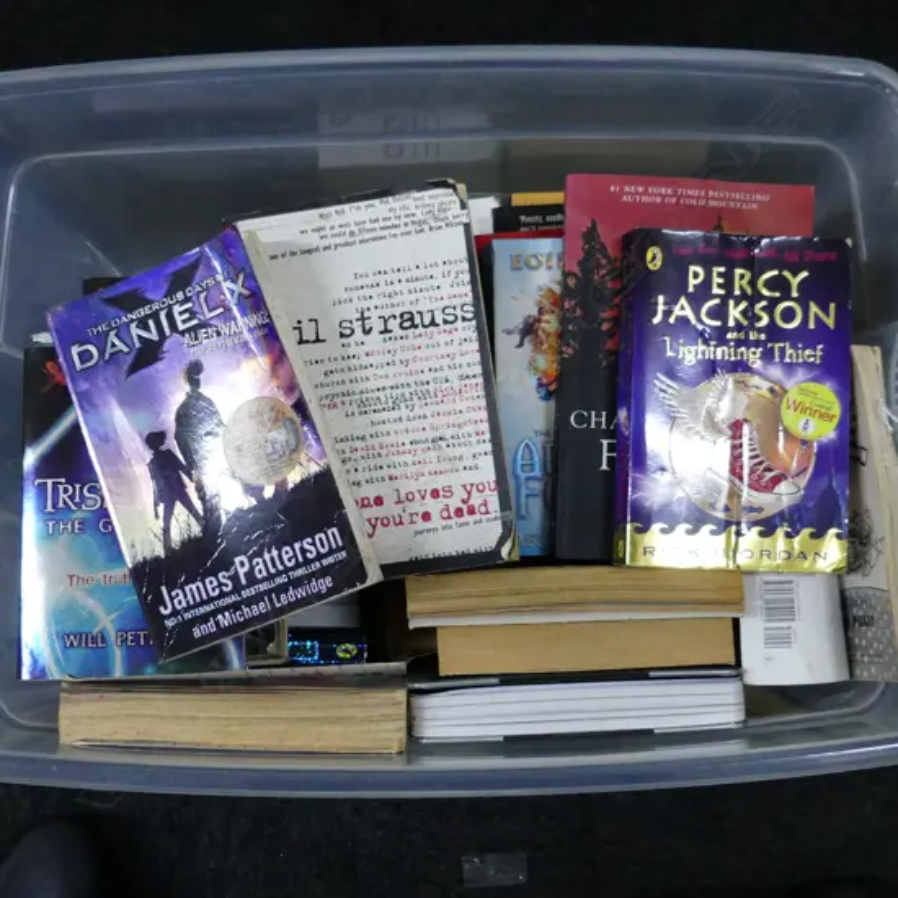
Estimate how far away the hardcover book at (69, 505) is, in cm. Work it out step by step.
Endpoints: (48, 333), (45, 681)
True size ≈ 20.9 cm
Apparent size = sqrt((48 - 45)^2 + (681 - 333)^2) = 348 px
Focal length ≈ 1520 px
Distance from the camera = focal length * true size / apparent size = 1520 * 20.9 / 348 = 91.3 cm
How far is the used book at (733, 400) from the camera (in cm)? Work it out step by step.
Endpoints: (731, 234), (731, 569)
True size ≈ 20.1 cm
Apparent size = 569 - 234 = 335 px
Distance from the camera = focal length * true size / apparent size = 1520 * 20.1 / 335 = 91.2 cm
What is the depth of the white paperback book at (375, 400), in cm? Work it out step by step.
Endpoints: (353, 199), (427, 572)
True size ≈ 22.9 cm
Apparent size = sqrt((427 - 353)^2 + (572 - 199)^2) = 380 px
Distance from the camera = focal length * true size / apparent size = 1520 * 22.9 / 380 = 91.6 cm
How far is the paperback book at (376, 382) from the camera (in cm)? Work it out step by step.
Endpoints: (349, 202), (418, 573)
True size ≈ 22.7 cm
Apparent size = sqrt((418 - 349)^2 + (573 - 202)^2) = 377 px
Distance from the camera = focal length * true size / apparent size = 1520 * 22.7 / 377 = 91.5 cm
